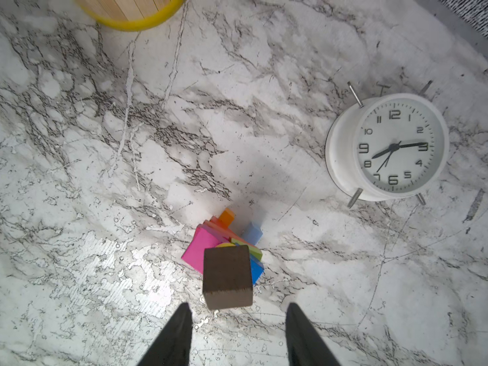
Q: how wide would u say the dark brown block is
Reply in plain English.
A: The width across the dark brown block works out to 1.1 inches.
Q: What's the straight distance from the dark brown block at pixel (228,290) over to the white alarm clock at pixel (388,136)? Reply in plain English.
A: The dark brown block at pixel (228,290) and the white alarm clock at pixel (388,136) sit about 8.8 inches from each other.
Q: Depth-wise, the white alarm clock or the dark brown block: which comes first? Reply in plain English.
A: Of the dark brown block and the white alarm clock, the one nearer the lens is the dark brown block.
